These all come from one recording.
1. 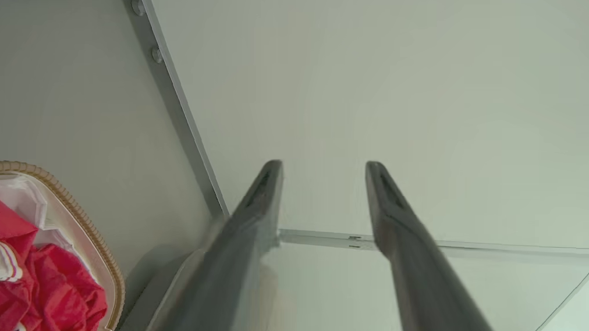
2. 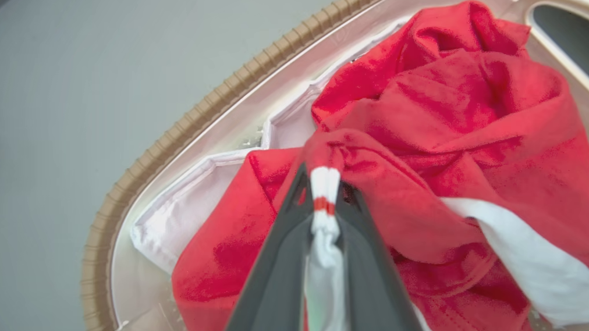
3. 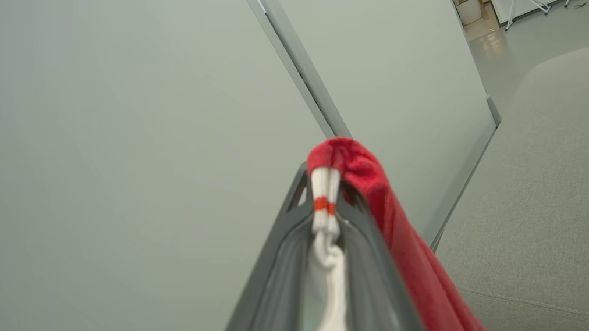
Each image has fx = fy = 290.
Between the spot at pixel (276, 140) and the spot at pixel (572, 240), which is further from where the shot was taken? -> the spot at pixel (276, 140)
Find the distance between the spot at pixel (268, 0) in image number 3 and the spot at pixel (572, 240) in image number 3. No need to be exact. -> about 74cm
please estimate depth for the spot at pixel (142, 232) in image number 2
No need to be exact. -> about 16cm
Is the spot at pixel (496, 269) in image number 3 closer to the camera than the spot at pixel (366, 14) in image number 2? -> no
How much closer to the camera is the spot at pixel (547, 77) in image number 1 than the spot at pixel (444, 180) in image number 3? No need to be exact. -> 55cm
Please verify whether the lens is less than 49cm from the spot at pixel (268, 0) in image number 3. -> no
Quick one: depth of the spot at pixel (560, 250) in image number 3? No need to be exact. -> about 39cm
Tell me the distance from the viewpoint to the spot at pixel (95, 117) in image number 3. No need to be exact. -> about 45cm
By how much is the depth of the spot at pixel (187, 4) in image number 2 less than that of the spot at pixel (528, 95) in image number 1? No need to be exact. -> 15cm
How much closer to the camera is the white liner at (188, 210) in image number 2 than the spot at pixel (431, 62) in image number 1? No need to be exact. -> 34cm
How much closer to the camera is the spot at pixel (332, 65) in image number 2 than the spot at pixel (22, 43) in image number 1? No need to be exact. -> 24cm
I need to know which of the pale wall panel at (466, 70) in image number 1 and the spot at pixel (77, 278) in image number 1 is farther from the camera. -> the pale wall panel at (466, 70) in image number 1
